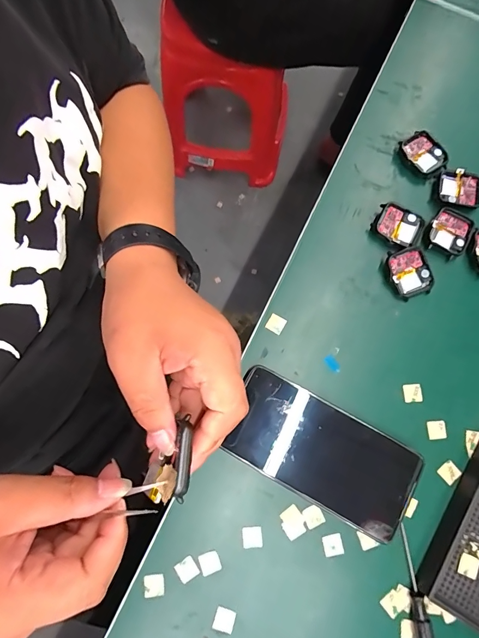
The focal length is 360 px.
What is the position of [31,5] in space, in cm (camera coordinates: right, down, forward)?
(-11.8, -17.8, 20.5)

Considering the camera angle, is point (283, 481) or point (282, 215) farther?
point (282, 215)

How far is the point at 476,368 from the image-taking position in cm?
32.9

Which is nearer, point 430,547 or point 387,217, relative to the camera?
point 430,547

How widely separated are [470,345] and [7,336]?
384 mm

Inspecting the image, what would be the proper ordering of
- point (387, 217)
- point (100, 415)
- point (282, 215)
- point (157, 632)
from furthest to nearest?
point (282, 215), point (100, 415), point (387, 217), point (157, 632)

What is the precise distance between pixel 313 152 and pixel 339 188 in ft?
2.84

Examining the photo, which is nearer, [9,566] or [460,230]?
[9,566]

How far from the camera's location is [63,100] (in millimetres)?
232

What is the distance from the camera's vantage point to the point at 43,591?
171 millimetres

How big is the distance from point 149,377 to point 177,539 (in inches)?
6.70

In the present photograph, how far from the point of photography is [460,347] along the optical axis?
33.4cm

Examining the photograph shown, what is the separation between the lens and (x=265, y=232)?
1170mm

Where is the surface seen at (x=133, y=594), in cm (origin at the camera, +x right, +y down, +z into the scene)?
(-8.5, 22.1, 29.0)

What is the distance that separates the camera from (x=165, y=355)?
0.21 meters

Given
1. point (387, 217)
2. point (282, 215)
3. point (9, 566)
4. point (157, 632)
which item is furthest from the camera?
point (282, 215)

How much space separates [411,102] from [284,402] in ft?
1.12

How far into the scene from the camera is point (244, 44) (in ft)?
2.14

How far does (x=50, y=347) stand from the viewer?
0.29 metres

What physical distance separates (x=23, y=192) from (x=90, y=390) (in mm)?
238

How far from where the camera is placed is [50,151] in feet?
0.76

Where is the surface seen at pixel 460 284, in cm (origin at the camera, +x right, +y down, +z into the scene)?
(21.0, -3.3, 34.3)

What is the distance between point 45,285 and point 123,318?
0.09 metres
